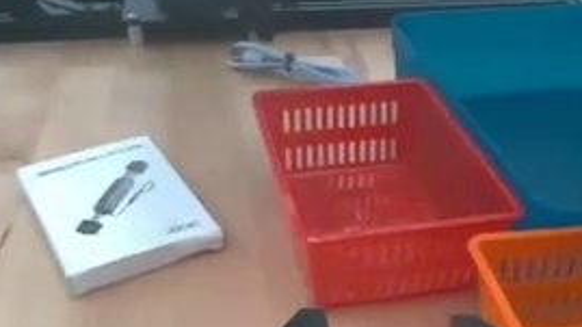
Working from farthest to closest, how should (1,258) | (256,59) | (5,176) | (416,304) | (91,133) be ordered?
(256,59), (91,133), (5,176), (1,258), (416,304)

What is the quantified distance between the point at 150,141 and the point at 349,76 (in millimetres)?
194

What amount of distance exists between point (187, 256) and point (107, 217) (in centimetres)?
5.1

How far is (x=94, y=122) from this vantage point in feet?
1.75

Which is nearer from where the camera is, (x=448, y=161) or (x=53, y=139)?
(x=448, y=161)

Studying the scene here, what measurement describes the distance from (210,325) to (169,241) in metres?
0.06

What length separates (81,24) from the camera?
0.66 m

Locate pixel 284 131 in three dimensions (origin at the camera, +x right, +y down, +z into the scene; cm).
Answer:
(-0.3, -2.0, 45.2)

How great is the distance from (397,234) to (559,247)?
0.255ft

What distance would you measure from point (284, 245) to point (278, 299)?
1.87 inches

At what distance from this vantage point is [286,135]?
1.485ft

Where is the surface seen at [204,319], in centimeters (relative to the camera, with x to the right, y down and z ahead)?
(-4.4, 8.0, 35.8)

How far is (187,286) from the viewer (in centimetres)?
37.9

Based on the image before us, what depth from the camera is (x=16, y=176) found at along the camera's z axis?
47.2cm

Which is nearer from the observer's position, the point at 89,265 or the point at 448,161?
the point at 89,265

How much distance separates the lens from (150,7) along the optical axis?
0.65 m

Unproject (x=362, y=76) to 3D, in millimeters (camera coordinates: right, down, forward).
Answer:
(61, -72, 600)

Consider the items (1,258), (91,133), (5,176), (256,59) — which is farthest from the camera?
(256,59)

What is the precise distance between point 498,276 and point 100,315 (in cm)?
20.1

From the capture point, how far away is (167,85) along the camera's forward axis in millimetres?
591

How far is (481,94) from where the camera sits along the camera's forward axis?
56.6cm

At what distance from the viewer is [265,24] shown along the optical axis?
0.67 metres

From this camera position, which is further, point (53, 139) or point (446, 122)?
point (53, 139)
